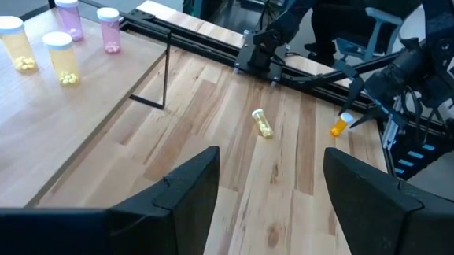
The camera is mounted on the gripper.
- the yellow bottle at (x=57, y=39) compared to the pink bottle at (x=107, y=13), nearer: yellow bottle
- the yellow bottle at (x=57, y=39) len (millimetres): 66
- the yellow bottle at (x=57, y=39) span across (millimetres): 26
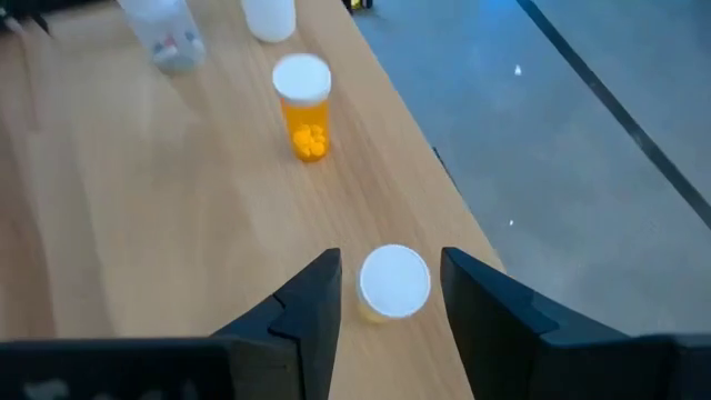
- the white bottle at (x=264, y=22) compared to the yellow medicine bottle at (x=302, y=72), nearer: yellow medicine bottle
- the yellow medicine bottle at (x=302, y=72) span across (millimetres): 22
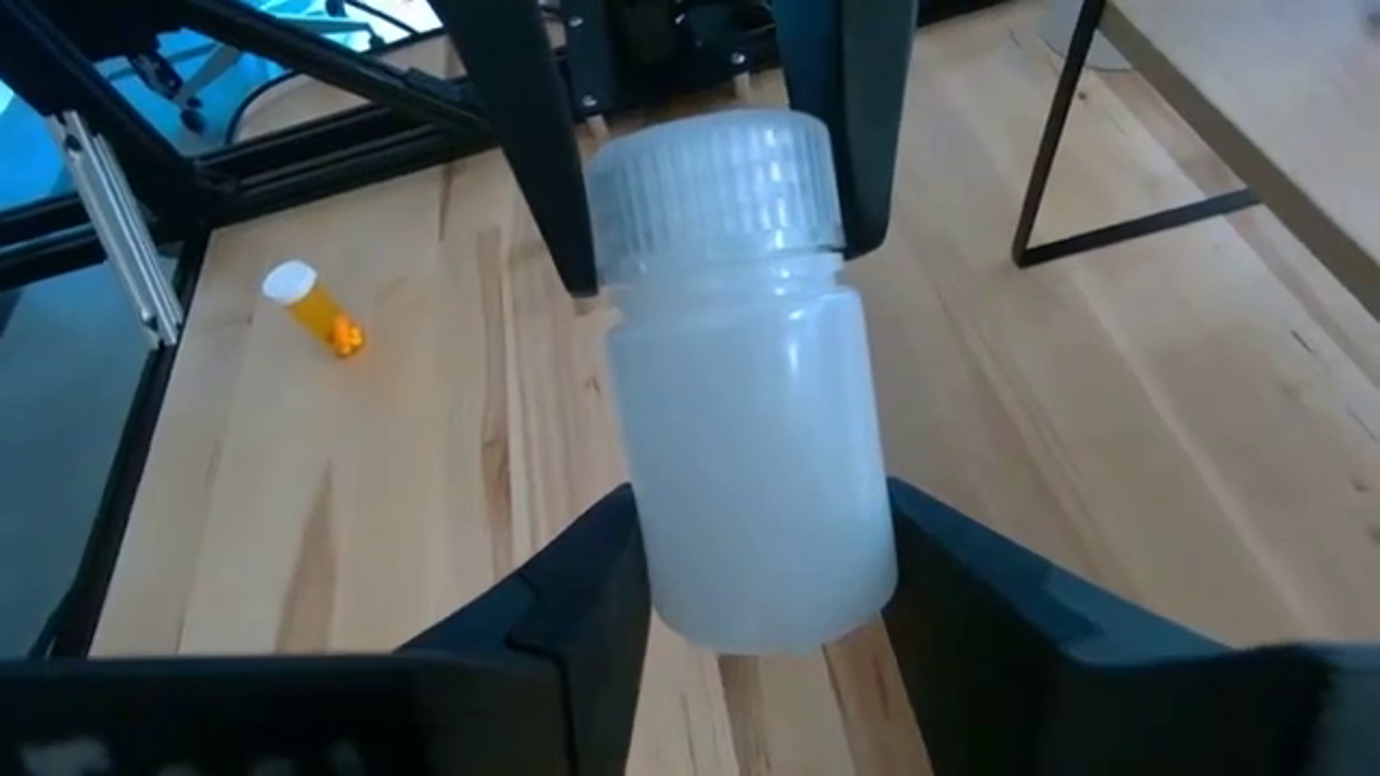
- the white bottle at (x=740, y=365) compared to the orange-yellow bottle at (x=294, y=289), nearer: white bottle
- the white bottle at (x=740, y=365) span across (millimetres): 33
